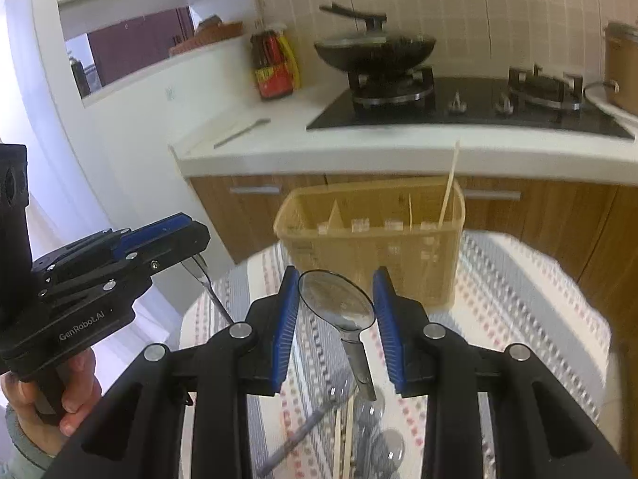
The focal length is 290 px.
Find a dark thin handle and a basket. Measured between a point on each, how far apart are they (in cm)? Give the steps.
Dark thin handle: pixel (374, 21), depth ≈ 60.2 cm
Basket: pixel (387, 218), depth ≈ 33.3 cm
Gap across the image ≈ 46.9 cm
Depth gap = 60.2 − 33.3 = 26.9 cm
Total distance = √(gap across the image² + depth gap²) = √(46.9² + 26.9²) = 54.1 cm
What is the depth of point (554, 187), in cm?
40.5
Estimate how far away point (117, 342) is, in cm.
71.0
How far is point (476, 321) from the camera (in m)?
0.30
